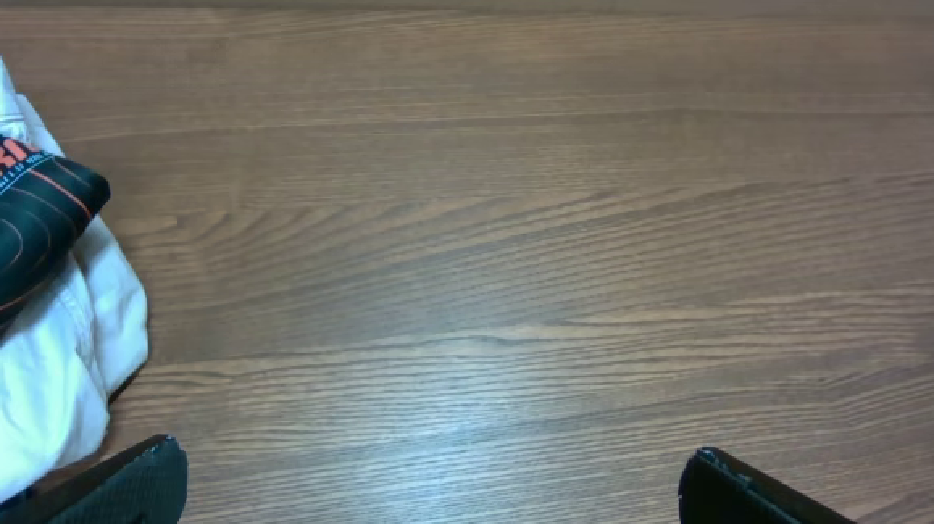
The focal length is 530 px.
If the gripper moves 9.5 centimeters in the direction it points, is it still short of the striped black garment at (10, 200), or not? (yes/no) Yes.
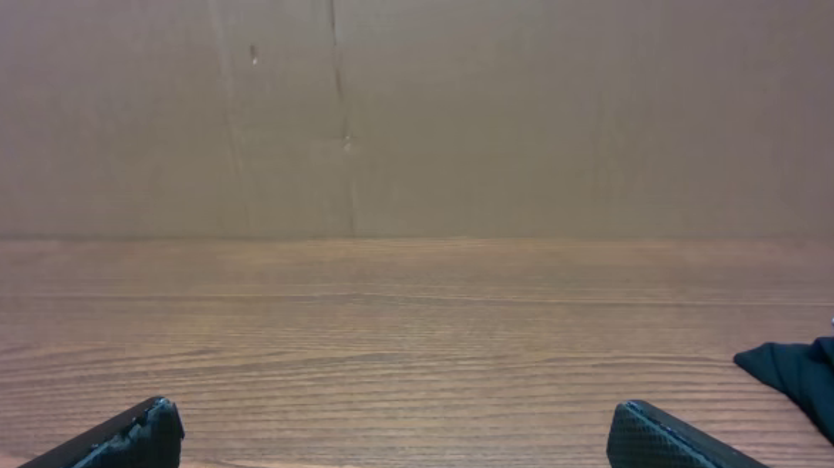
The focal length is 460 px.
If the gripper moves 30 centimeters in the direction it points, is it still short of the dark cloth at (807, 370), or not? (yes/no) No.
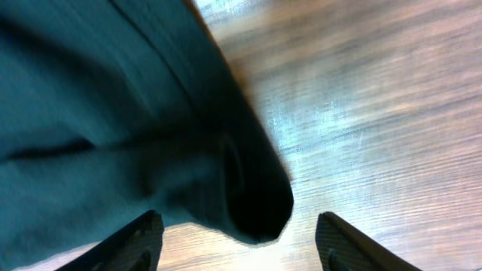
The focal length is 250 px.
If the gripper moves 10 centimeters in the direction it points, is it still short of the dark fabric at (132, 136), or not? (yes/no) No.
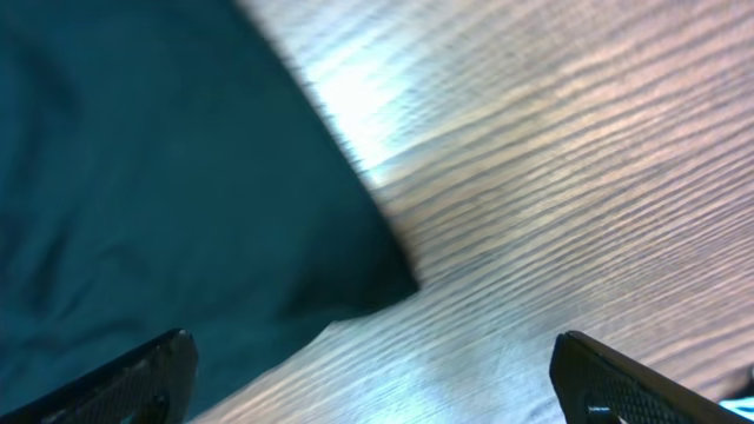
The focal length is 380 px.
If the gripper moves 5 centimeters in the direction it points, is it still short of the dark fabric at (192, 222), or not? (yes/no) Yes.
